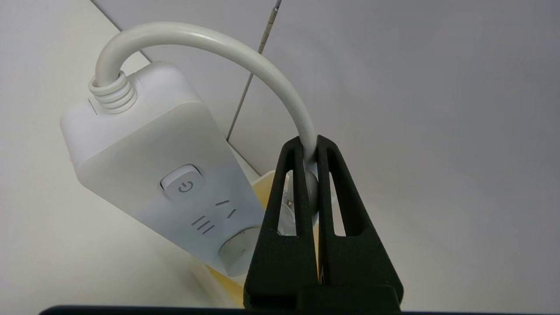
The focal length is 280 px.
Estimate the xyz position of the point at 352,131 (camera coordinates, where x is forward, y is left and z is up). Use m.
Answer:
(0.234, -0.058, 0.023)

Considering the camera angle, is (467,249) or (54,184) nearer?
(467,249)

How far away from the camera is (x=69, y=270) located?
0.904ft

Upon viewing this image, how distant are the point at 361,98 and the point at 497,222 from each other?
0.128 m

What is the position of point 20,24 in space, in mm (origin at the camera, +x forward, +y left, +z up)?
(375, 348, 179)

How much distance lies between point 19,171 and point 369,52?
0.363 meters

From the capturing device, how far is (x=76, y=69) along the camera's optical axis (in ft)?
1.226

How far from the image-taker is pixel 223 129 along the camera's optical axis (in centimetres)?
37.7

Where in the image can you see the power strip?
(162, 149)

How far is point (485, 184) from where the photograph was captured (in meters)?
0.185

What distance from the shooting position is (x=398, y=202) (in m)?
0.245

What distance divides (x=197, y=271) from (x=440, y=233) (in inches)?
9.79

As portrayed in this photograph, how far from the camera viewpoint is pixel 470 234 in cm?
21.5

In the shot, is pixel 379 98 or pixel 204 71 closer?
pixel 379 98

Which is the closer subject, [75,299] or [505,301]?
[505,301]

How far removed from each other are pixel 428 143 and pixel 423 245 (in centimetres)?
11.0

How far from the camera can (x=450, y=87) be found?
0.166 metres

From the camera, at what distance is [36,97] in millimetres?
340

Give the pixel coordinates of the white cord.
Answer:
(245, 57)
